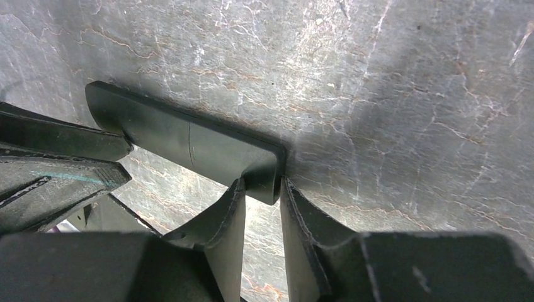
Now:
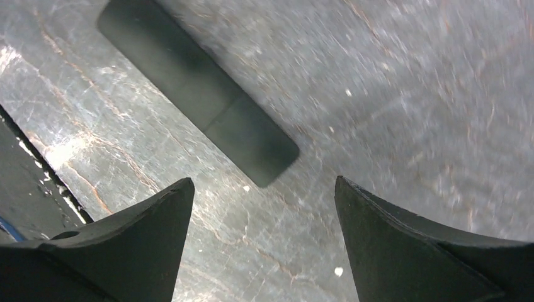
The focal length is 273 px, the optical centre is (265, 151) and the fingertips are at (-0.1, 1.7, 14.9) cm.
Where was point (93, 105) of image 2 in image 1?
[147, 176]
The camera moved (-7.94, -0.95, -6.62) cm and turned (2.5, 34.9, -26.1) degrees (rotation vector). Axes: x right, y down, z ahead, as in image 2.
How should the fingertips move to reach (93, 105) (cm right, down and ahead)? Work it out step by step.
Same point in image 1: (147, 176)
Lens distortion: small
Corrected for the turn = (147, 176) rotated by (-2.5, -34.9, 26.1) degrees = (-170, 58)
Parallax in x = -170 - 93 = -263 px
Pixels from centre = -170 - 265 = -435 px
Depth = (focal length * move right - pixels from centre * move ahead) / parallax = (273 * (-7.94) - (-435) * (-6.62)) / (-263) = (-2167.62 - 2879.7) / (-263) = -5047.32 / (-263) = 19.2 cm
Right of the camera = (x - centre x) * depth / focal length = (93 - 265) * 19.2 / 273 = -12.1 cm
Down from the camera = (y - centre y) * depth / focal length = (105 - 151) * 19.2 / 273 = -3.2 cm
Offset = (right, down, depth) - fingertips = (-12.1, -3.2, 19.2) - (-0.1, 1.7, 14.9) = (-12.0, -4.9, 4.3) cm
If I closed now, would that point be between the fingertips? no
